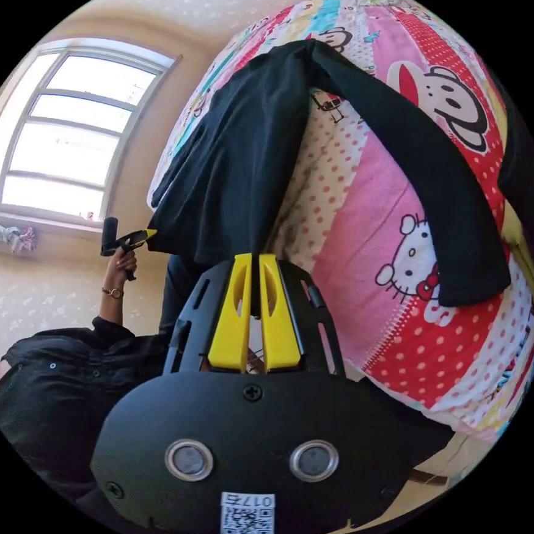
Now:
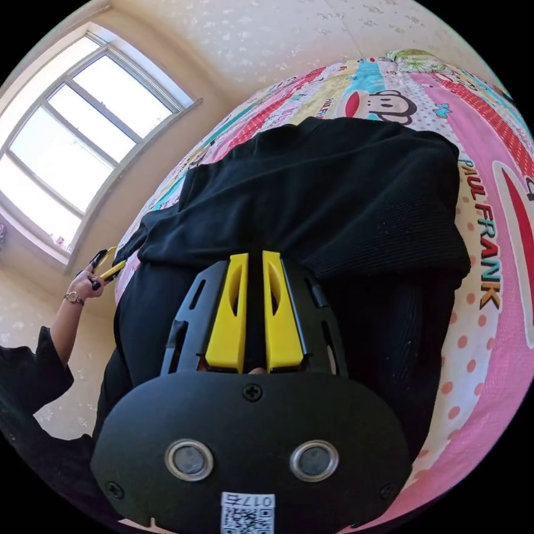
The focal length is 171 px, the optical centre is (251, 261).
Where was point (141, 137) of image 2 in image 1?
[134, 105]
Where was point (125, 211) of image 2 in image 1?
[142, 170]
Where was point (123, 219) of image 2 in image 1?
[142, 177]
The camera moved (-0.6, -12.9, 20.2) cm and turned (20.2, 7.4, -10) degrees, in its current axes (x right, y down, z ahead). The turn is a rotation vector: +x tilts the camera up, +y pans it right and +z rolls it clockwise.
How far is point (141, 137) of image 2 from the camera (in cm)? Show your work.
Match in image 1: (134, 105)
Lens distortion: too large to triangulate
Depth ~ 113.9 cm
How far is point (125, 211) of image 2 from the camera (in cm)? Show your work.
Match in image 1: (142, 170)
Lens distortion: too large to triangulate
Depth ~ 112.6 cm
